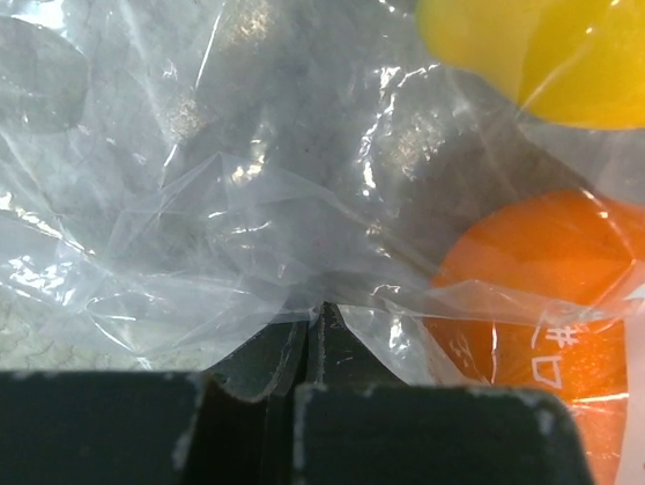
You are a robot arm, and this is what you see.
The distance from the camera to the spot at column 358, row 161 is 13.1 centimetres.
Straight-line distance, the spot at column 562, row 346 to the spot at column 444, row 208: 5.0 centimetres.
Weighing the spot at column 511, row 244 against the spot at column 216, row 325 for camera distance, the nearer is the spot at column 511, row 244.
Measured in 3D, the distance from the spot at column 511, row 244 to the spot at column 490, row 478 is 10.3 centimetres.
